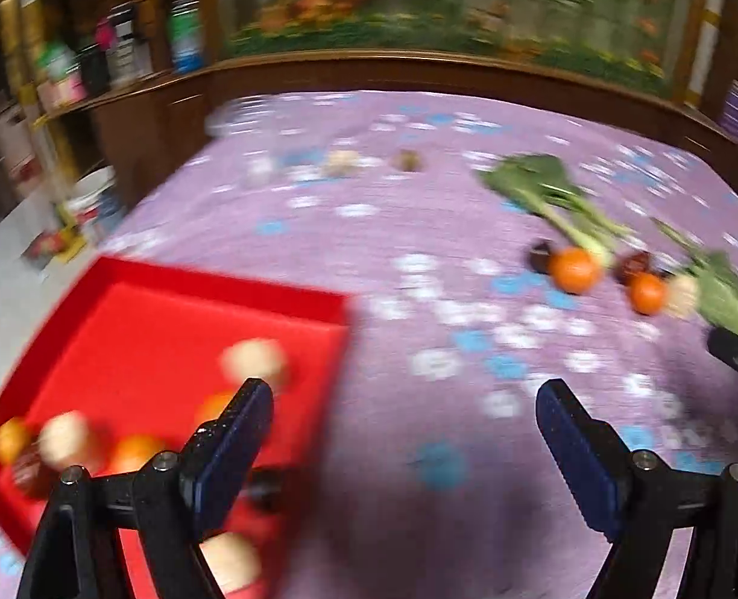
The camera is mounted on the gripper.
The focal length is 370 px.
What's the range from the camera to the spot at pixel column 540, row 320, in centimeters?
approx. 23.9 cm

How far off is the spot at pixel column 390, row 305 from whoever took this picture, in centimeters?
approx. 25.7 cm

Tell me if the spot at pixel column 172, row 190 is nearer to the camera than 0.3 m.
no

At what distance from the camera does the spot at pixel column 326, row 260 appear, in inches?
approx. 11.4 in

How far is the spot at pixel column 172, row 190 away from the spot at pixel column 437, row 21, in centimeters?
approx. 111.7 cm

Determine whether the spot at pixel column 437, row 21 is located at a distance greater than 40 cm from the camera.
yes

